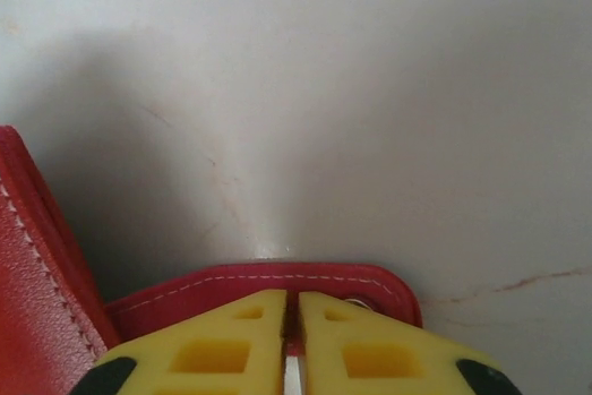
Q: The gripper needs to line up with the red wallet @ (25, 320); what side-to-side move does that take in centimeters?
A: 5.3 left
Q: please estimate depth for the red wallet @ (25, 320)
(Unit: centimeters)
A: 8.7
